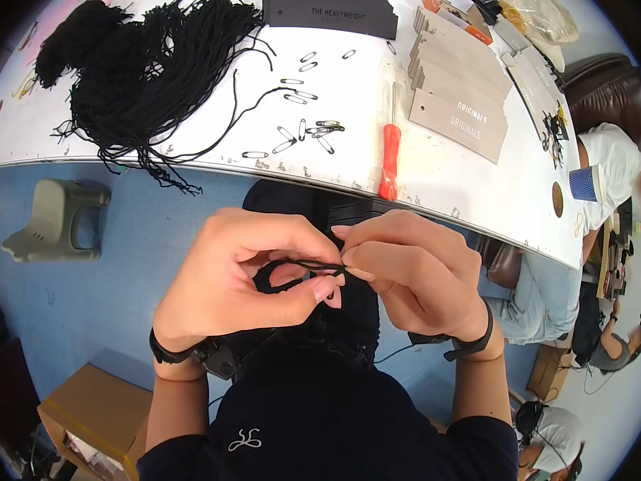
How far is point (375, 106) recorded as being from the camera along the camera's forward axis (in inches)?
7.27

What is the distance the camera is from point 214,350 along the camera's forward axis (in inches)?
8.16

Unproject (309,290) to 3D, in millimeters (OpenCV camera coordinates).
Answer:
(-6, 26, 124)

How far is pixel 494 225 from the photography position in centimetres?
21.9

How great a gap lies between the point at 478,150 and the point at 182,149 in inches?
10.73

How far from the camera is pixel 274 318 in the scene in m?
0.12

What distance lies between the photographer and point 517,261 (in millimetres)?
654

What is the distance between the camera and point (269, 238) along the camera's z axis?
0.386 ft

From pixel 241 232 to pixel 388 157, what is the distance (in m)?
0.13

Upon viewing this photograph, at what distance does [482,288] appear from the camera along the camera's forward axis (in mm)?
1147

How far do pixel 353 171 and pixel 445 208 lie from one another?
9.3cm

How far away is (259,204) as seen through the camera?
1.596ft

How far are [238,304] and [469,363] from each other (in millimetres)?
310

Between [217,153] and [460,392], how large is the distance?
0.38m

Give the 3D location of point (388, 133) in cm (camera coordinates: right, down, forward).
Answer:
(5.6, -8.7, 18.2)

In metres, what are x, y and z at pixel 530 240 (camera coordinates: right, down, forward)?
(0.282, -0.004, 0.241)

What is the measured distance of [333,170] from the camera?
18.0cm
